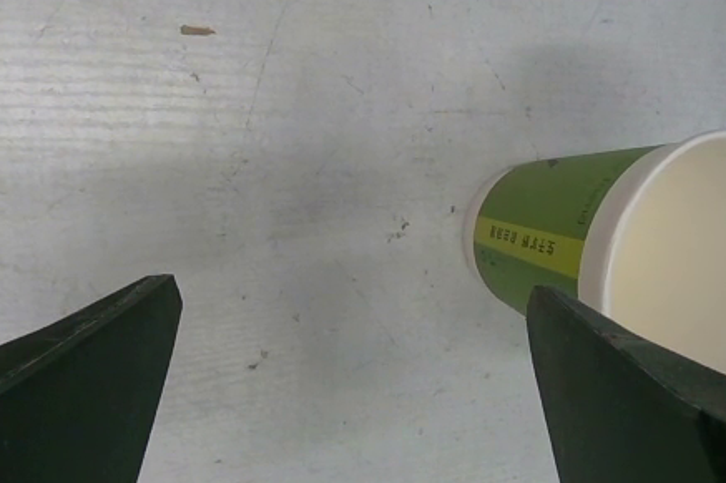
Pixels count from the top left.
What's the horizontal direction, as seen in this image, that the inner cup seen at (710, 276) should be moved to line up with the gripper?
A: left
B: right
A
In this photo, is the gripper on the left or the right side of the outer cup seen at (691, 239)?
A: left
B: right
A
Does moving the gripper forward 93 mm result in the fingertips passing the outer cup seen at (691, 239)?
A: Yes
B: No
A
